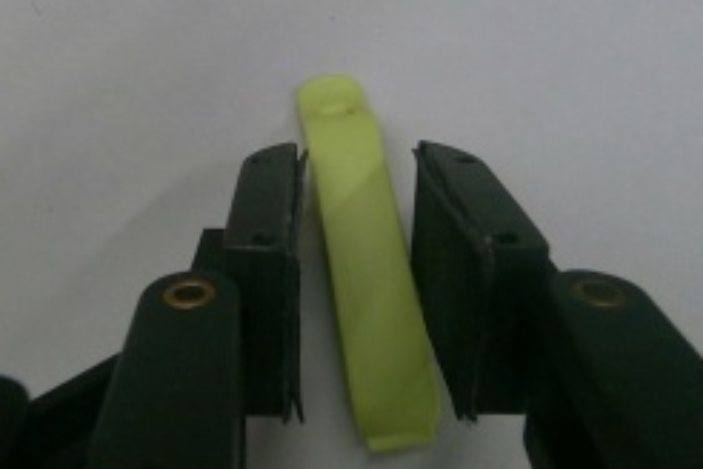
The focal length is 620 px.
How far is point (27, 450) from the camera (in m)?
0.056
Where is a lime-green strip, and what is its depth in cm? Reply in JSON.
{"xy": [384, 338], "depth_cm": 8.5}
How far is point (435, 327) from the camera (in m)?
0.084
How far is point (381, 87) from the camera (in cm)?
12.4
